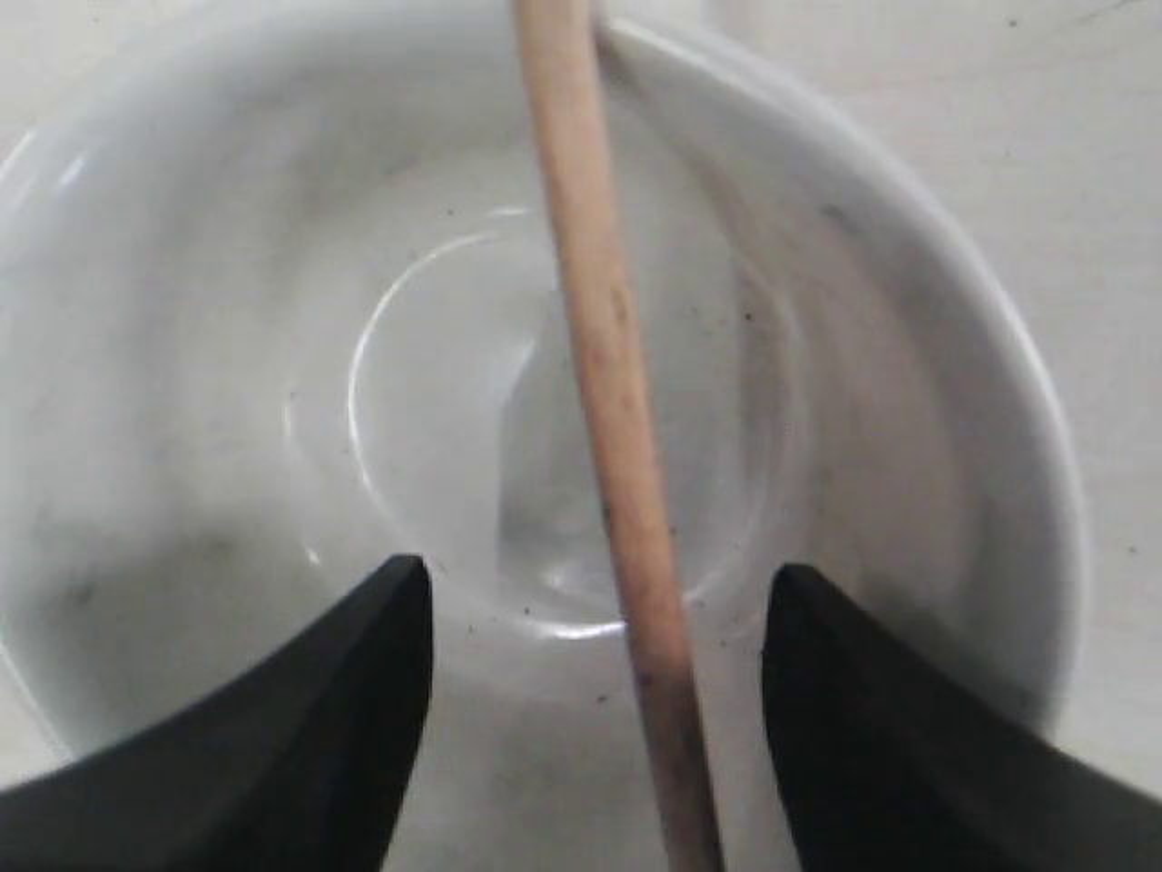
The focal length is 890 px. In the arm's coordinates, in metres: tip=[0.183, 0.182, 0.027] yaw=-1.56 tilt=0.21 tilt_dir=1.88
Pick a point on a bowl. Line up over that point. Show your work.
Bowl: at (184, 364)
Going straight down, the gripper lands at: (620, 545)
Error right in the image ≈ -0.066 m
Error up in the image ≈ 0.028 m
Image right, in the arm's axes = (cos(yaw), sin(yaw)) = (cos(-1.56), sin(-1.56)) = (0.011, -1.000)
Image up, in the arm's axes = (-sin(yaw), cos(yaw)) = (1.000, 0.011)
Move = error right × image right + error up × image up = -0.066 × (0.011, -1.000) + 0.028 × (1.000, 0.011) = (0.027, 0.066) m
New position = tip + move = (0.183, 0.182) + (0.027, 0.066) = (0.210, 0.248) m
Distance to move = √(0.027² + 0.066²) = 0.071 m
Lined up before moving (within 0.02 m)? 0.071 ≥ 0.02, so no
